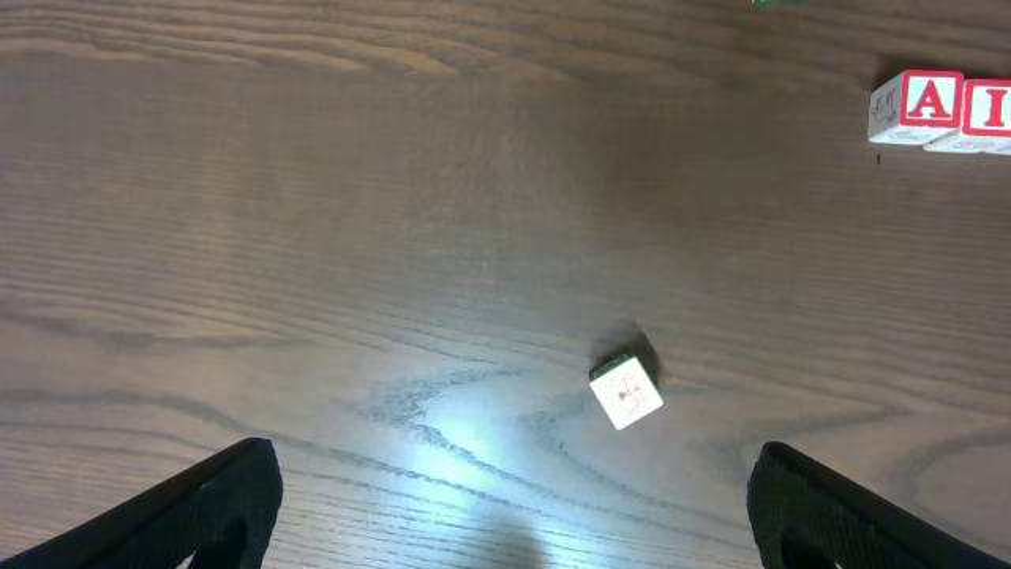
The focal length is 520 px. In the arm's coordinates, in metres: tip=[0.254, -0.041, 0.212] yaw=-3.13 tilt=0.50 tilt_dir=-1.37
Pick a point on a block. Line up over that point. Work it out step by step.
Block: at (913, 116)
Where the gripper would land: (543, 351)
Error right in the picture ≈ 0.195 m
Error up in the picture ≈ 0.131 m
Picture right, in the arm's axes = (cos(yaw), sin(yaw)) = (cos(-3.13), sin(-3.13)) = (-1.000, -0.012)
Picture up, in the arm's axes = (-sin(yaw), cos(yaw)) = (0.012, -1.000)
Move = error right × picture right + error up × picture up = 0.195 × (-1.000, -0.012) + 0.131 × (0.012, -1.000) = (-0.193, -0.133) m
Target = tip + move = (0.254, -0.041) + (-0.193, -0.133) = (0.061, -0.174) m
Length of the move = √((-0.193)² + (-0.133)²) = 0.234 m
Lined up before moving (within 0.02 m)? 0.234 ≥ 0.02, so no
